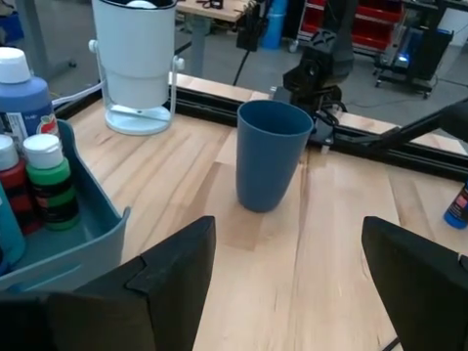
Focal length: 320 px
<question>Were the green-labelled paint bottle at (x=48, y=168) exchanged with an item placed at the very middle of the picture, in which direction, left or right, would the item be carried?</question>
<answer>Left.</answer>
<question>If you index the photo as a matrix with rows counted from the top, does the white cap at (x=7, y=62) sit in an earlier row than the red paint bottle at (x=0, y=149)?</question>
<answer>Yes.</answer>
